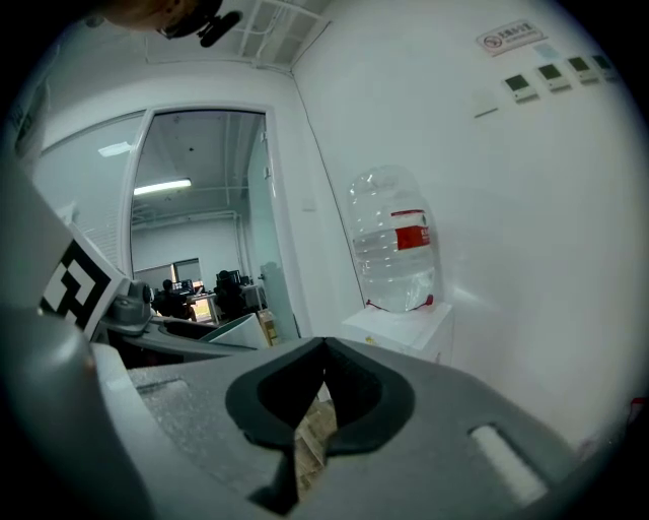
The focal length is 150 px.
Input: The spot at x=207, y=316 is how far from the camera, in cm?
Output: 317.1cm
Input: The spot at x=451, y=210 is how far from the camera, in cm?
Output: 41.3cm
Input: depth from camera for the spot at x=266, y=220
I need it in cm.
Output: 111.6cm
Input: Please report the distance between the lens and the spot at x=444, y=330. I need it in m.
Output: 0.383m
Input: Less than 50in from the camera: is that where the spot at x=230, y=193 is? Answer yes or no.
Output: no
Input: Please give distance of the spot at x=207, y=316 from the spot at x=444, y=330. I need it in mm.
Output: 4542mm
